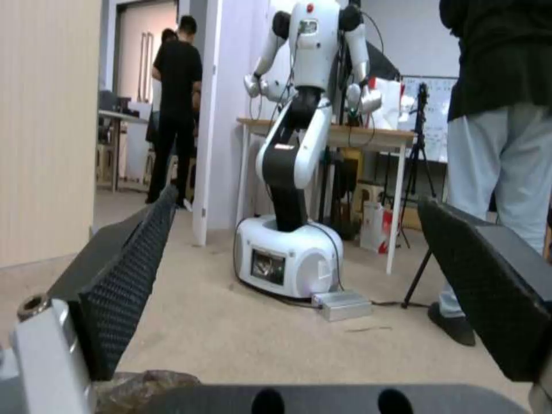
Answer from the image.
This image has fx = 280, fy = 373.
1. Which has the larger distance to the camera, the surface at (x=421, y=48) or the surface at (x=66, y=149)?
surface at (x=421, y=48)
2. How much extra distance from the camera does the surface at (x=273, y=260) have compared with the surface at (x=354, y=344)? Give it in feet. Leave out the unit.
0.7
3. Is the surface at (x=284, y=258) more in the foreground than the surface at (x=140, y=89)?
Yes
